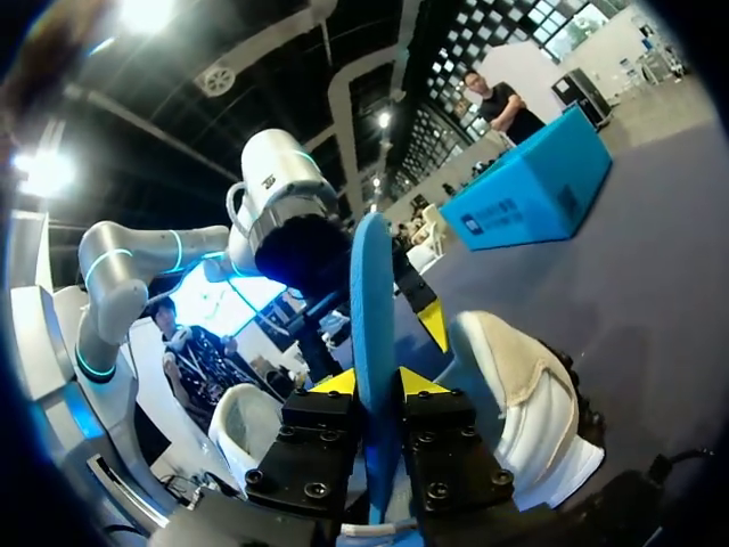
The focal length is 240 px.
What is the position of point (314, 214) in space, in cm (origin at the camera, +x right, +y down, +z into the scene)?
(-4.7, -4.6, 16.2)

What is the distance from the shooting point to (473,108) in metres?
4.926

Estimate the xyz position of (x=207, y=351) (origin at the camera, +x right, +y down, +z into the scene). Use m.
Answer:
(-1.147, 0.474, 1.241)

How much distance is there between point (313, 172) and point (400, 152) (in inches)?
324.10

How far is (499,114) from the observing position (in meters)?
1.521

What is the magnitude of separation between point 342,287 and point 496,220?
35.2 centimetres

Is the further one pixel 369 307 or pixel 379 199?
pixel 379 199

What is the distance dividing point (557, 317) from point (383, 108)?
771.2cm

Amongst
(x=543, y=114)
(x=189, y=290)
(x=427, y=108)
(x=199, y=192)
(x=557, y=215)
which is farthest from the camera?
(x=427, y=108)

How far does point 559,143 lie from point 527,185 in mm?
117

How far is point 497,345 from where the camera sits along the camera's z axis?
0.079m

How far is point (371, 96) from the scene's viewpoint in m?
5.245

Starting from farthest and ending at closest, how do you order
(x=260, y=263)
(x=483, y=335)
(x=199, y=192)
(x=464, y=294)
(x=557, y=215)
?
(x=199, y=192) > (x=464, y=294) > (x=557, y=215) > (x=260, y=263) > (x=483, y=335)

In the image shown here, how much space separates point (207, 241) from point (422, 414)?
67.2 cm

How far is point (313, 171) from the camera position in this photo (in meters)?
0.246

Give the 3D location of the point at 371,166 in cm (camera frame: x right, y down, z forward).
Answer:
(-28.7, -376.4, 735.4)

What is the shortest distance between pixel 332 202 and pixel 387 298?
19.3 cm

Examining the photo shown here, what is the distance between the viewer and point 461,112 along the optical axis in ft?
17.423

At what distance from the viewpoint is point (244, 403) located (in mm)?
100

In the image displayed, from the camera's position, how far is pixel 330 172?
6.681m

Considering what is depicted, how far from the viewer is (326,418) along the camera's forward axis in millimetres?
72

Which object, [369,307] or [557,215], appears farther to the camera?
[557,215]
